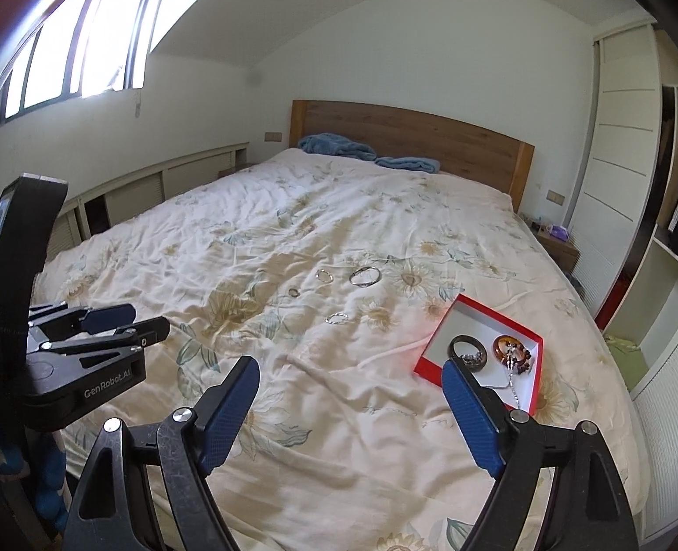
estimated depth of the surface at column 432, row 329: 19 inches
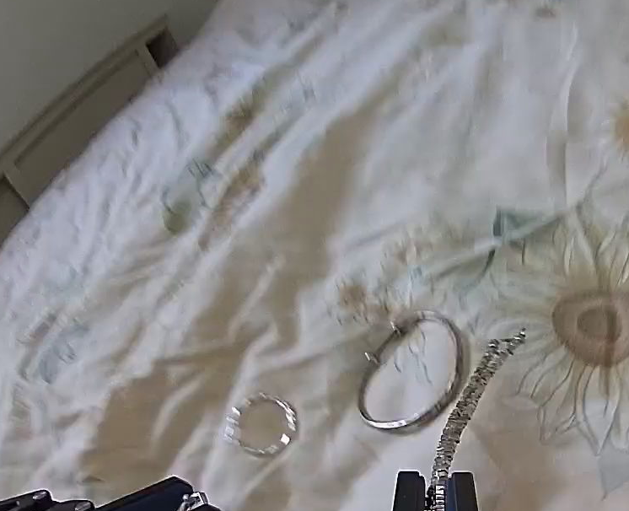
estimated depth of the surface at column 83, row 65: 67 inches
